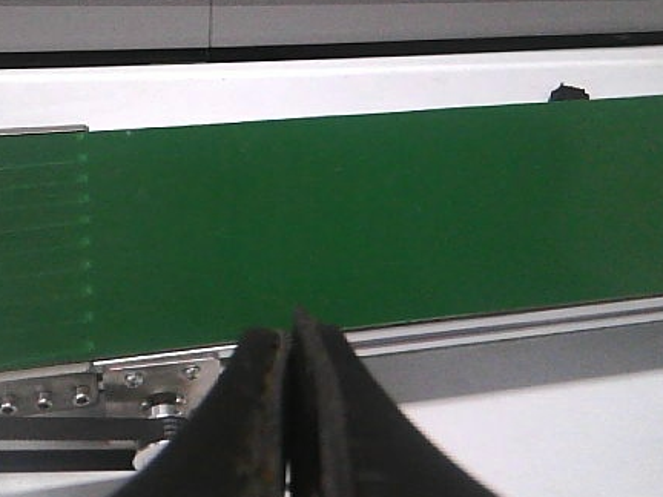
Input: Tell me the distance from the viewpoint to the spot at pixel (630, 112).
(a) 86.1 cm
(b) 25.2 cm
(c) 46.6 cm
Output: (c)
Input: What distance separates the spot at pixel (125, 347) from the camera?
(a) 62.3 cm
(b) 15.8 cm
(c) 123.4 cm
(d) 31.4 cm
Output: (d)
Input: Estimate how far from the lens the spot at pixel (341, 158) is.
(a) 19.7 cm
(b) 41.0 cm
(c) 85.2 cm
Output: (b)
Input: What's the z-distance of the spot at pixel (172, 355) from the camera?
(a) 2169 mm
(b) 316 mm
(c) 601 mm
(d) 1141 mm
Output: (b)
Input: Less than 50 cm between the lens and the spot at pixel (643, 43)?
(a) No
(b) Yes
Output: (a)
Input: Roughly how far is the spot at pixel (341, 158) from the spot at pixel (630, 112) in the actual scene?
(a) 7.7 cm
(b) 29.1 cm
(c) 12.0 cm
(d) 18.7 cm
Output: (d)
